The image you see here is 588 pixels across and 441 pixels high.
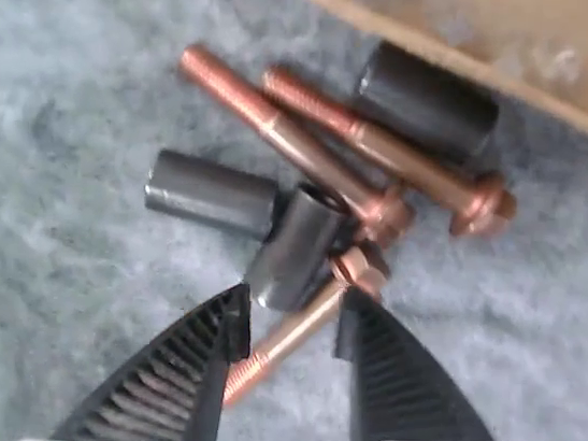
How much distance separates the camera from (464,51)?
0.13 m

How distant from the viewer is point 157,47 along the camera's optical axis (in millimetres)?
135

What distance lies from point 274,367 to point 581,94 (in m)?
0.12

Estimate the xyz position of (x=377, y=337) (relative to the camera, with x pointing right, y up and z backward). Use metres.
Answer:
(0.019, -0.026, -0.108)

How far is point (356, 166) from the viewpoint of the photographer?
13.9 centimetres

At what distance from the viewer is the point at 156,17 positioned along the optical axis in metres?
0.13

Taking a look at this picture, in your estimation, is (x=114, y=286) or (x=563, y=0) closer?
(x=563, y=0)

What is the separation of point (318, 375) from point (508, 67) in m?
0.11

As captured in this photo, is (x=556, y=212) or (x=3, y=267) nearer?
(x=556, y=212)

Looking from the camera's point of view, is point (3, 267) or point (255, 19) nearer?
point (255, 19)

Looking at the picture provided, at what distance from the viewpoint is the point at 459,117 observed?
12.7 cm

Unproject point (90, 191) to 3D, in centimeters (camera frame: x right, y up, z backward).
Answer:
(-6.2, 0.9, -14.8)

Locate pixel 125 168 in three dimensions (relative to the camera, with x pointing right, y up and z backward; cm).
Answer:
(-5.0, 1.6, -14.5)

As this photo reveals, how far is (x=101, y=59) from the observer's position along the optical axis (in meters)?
0.14

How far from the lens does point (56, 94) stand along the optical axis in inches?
5.55

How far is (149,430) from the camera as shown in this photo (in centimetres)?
8.2

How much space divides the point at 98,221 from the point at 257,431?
8.9cm

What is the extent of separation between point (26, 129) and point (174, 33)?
0.176ft

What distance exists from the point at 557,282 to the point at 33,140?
161 mm

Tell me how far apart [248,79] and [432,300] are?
86mm

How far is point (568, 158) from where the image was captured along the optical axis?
134 mm
